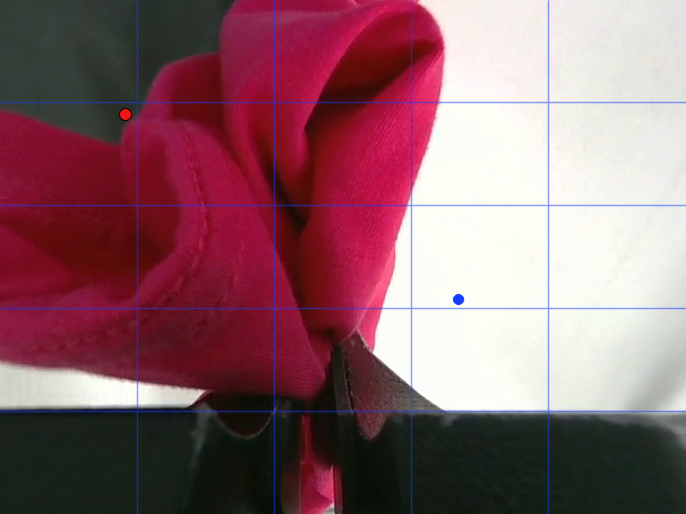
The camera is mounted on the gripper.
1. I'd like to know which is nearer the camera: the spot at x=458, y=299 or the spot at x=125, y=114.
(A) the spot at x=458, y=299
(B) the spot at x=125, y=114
B
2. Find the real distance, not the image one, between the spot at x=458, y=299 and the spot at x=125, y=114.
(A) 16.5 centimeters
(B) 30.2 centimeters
B
